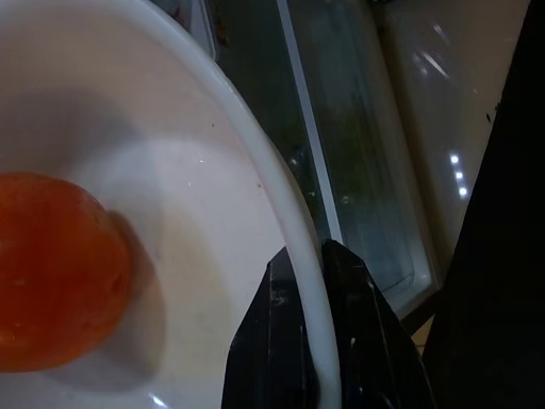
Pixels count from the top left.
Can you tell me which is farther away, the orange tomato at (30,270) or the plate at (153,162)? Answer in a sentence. That's the plate.
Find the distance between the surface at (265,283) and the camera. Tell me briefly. Depth: 78 mm.
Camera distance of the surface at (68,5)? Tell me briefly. Close to 87 mm.
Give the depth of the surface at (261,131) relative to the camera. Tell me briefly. Roughly 69 mm from the viewpoint.
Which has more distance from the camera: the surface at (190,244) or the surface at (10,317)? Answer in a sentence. The surface at (190,244) is further.
